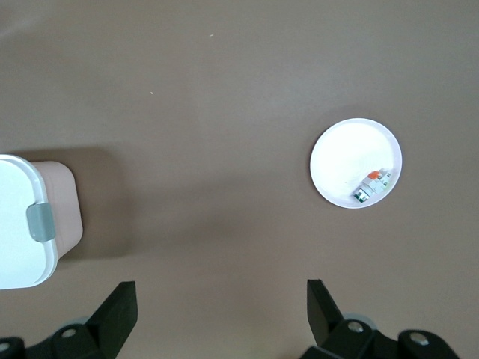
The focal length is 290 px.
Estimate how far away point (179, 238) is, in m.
0.646
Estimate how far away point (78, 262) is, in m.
0.666
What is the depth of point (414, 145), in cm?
59.4
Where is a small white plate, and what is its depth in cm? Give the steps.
Position in the image: (356, 147)
Edge pixels: (310, 163), (401, 163)
Size in pixels = 401 − 310 = 91 px
Actual size ≈ 18.6 cm
Distance = focal length × actual size / size in pixels = 290 × 18.6 / 91 = 59.3 cm
